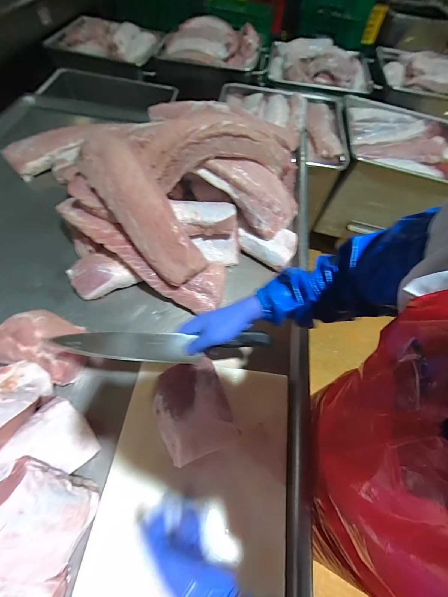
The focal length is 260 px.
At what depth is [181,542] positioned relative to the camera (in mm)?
383

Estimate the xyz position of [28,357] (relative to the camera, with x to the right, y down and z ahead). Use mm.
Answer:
(-369, 111, 499)

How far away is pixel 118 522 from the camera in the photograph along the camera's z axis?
424 millimetres

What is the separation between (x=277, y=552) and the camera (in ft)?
1.32

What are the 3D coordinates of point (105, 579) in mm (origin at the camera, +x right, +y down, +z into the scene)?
(-174, 412, 387)

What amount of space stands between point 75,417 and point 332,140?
1.42m

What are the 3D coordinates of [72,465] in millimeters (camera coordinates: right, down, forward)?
(-244, 270, 426)

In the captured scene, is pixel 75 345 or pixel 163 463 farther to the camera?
pixel 163 463

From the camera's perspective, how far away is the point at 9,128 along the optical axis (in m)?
1.01

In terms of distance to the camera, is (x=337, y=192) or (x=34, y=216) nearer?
(x=34, y=216)

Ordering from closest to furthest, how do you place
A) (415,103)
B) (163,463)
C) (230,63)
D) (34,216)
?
(163,463) < (34,216) < (415,103) < (230,63)

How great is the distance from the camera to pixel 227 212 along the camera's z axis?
0.61m

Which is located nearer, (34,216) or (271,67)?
(34,216)

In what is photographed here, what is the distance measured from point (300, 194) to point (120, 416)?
80.4 cm

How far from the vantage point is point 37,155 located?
2.645 ft

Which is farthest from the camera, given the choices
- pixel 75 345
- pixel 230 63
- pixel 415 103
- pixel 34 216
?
pixel 230 63

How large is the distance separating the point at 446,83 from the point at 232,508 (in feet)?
7.73

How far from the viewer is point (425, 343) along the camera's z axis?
19.9 centimetres

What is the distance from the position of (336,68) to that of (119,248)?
72.87 inches

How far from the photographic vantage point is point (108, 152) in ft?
1.85

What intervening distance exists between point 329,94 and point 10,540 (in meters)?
2.21

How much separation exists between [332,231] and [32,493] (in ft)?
5.20

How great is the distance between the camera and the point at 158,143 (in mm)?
571
